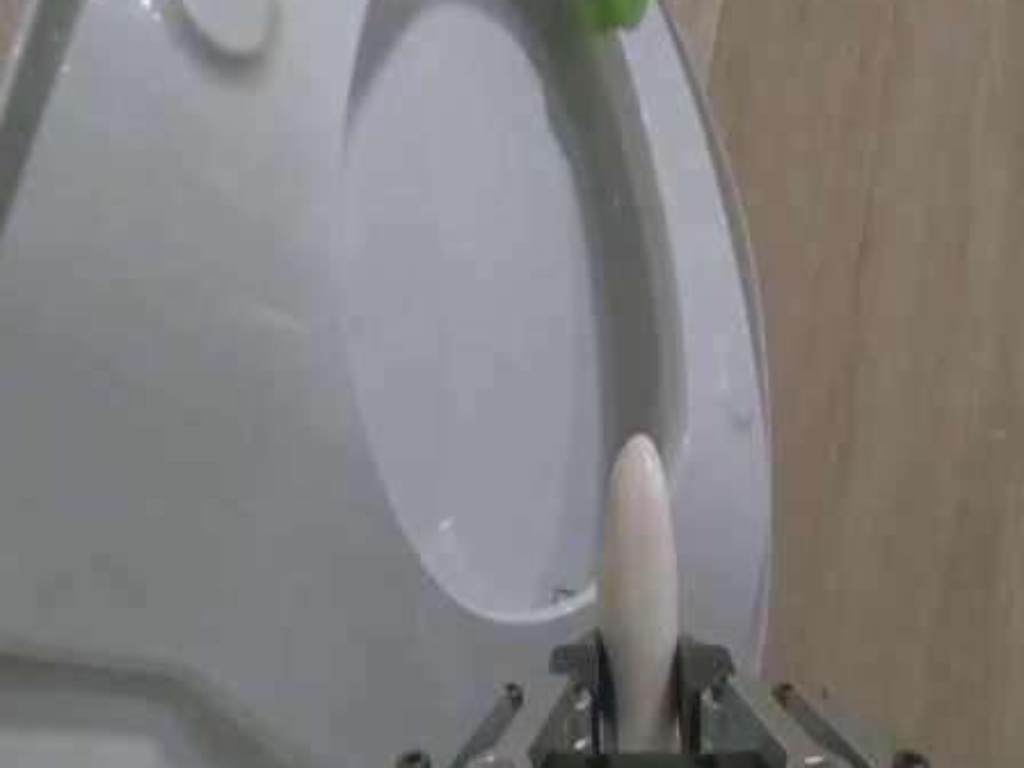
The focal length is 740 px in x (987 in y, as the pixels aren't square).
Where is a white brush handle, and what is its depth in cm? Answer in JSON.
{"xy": [636, 552], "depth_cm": 18.7}
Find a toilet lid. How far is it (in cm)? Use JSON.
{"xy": [417, 254], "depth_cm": 37.3}
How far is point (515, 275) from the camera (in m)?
0.42
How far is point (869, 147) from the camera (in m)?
0.83
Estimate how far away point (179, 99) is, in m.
0.22
